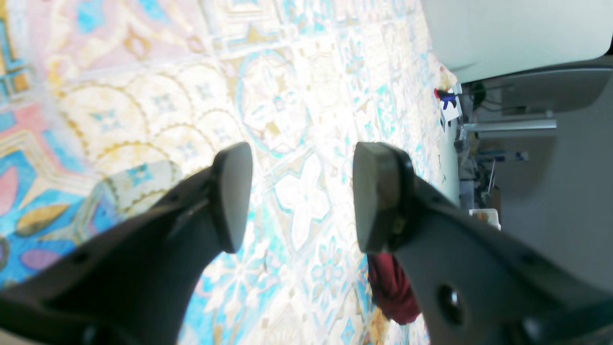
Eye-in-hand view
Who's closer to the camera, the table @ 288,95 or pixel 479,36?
Closer: the table @ 288,95
